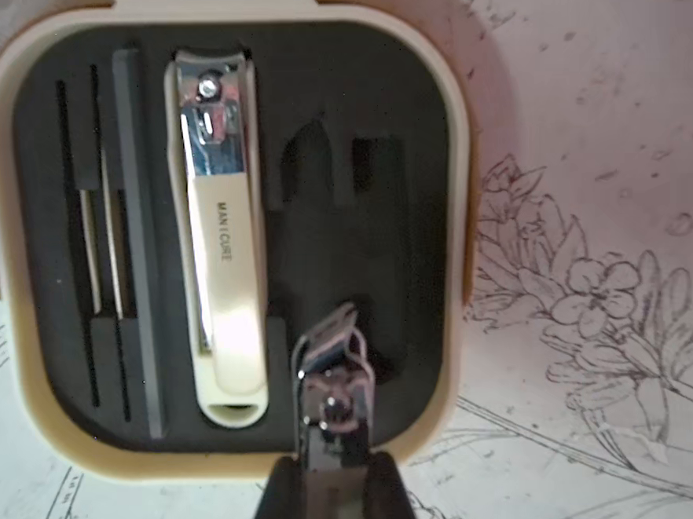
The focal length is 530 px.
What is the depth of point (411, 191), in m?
0.122
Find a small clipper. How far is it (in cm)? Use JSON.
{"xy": [210, 84], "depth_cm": 11.2}
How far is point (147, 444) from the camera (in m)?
0.135
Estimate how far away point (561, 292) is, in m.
0.140
